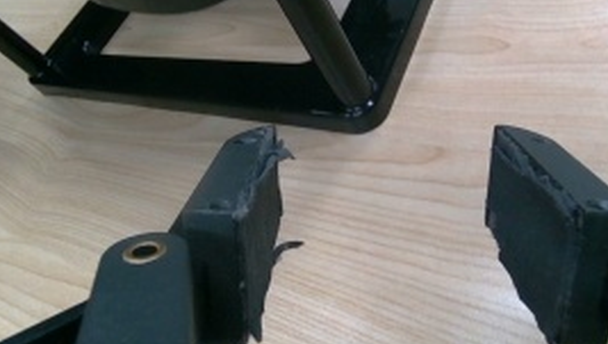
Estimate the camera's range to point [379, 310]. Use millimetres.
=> 174 mm
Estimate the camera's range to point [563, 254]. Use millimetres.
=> 72 mm
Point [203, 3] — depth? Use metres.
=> 0.155 m
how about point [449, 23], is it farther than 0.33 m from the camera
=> no
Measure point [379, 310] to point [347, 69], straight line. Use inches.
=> 3.6 in
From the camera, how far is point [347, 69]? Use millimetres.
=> 193 mm
